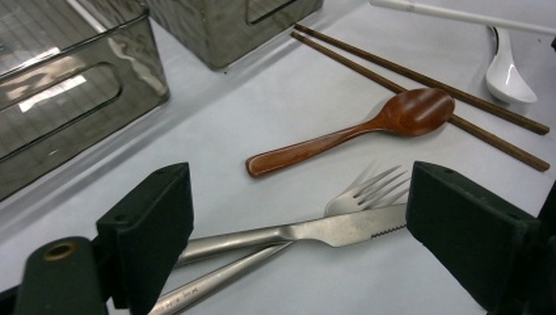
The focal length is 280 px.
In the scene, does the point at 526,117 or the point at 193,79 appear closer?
the point at 193,79

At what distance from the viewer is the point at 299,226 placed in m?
0.181

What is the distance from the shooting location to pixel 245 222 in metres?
0.189

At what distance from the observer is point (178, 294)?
0.164 metres

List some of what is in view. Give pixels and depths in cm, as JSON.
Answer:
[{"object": "steel table knife", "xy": [315, 231], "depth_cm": 18.0}, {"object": "steel fork", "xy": [366, 190], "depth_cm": 20.9}, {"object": "reddish-brown wooden spoon", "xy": [366, 129], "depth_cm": 22.5}]

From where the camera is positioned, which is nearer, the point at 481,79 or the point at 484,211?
the point at 484,211

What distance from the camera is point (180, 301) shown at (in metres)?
0.163

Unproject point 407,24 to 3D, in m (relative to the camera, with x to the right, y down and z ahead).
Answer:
(0.142, -0.144, 0.306)

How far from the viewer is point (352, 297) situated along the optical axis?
0.176 metres

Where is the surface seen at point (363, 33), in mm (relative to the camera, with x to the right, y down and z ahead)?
(90, -127, 291)

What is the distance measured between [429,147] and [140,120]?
0.761 feet

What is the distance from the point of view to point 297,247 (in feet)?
0.610

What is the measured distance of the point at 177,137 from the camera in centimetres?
21.3

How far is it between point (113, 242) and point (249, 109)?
0.179 meters

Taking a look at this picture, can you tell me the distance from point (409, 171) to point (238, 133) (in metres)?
0.138

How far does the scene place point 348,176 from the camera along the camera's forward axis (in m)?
0.214

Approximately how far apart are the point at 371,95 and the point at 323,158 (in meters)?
0.083

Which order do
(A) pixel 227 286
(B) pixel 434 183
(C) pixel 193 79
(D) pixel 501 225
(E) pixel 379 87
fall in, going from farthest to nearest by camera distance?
1. (E) pixel 379 87
2. (C) pixel 193 79
3. (A) pixel 227 286
4. (B) pixel 434 183
5. (D) pixel 501 225
